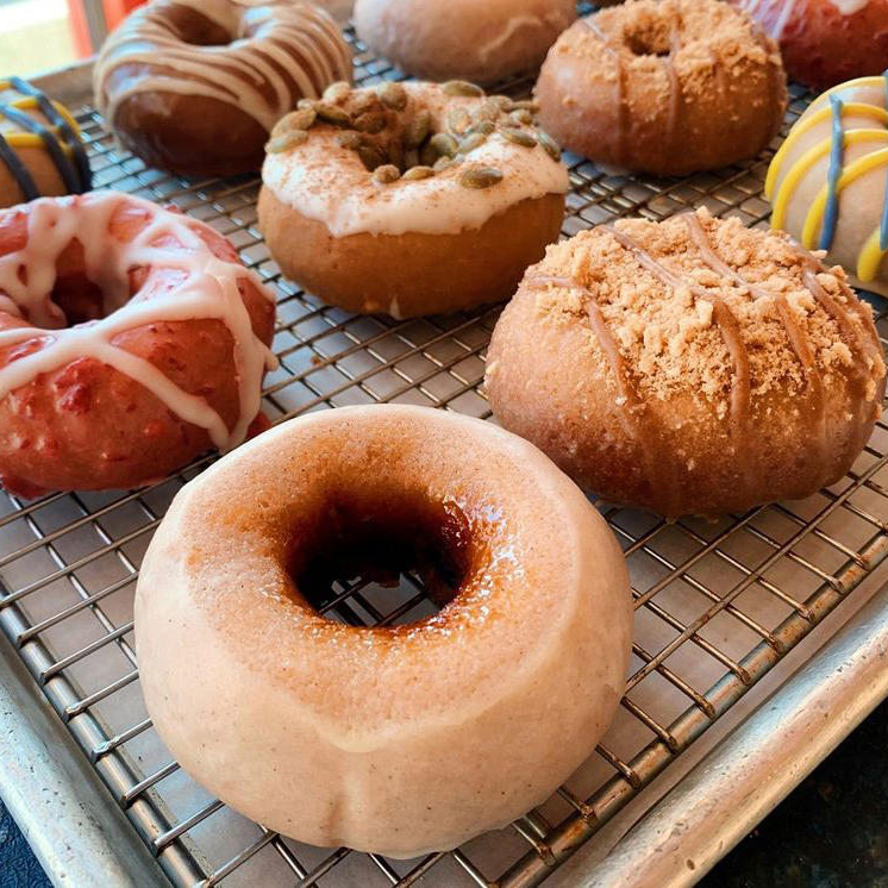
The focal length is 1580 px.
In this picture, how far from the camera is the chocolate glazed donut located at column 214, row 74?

47.7 cm

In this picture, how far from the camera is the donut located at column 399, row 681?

30.4 cm

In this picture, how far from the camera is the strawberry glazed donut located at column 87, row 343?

37.1 cm

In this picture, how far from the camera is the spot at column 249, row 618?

31.2 cm

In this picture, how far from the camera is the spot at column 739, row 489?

36.1 cm

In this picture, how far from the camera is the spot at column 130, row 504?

38.5 cm

